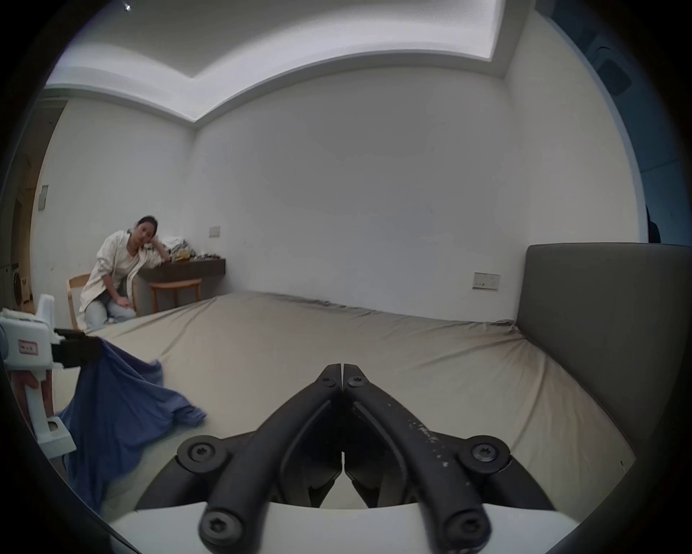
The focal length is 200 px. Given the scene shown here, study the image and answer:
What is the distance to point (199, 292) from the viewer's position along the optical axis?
1.264 m

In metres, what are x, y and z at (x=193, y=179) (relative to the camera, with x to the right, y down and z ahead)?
(-1.726, -1.109, 1.720)

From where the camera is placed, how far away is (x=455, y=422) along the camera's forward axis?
0.368m

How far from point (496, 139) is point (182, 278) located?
7.928ft

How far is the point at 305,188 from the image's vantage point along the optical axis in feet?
4.322

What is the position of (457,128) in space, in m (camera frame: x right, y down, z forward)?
(0.719, -0.962, 0.960)

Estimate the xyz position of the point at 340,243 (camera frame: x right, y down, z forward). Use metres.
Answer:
(-0.040, -0.216, 1.290)

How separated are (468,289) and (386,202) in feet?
2.372

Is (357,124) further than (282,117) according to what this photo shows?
No

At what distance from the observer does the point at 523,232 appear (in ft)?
3.032

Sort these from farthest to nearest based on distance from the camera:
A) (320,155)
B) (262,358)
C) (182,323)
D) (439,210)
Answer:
(320,155) → (439,210) → (182,323) → (262,358)

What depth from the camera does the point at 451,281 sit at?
1114 millimetres

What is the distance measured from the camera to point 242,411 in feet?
1.252

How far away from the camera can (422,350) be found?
764 millimetres

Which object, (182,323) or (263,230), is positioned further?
(263,230)

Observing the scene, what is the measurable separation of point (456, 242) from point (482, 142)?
709 millimetres

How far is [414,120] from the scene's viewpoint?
103.7cm

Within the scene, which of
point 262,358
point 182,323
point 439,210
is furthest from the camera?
point 439,210

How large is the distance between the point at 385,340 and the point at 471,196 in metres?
0.960

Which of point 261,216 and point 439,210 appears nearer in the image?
point 439,210

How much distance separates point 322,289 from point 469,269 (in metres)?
0.939

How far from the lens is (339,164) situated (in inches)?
48.27

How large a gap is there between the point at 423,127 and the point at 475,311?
3.979 feet
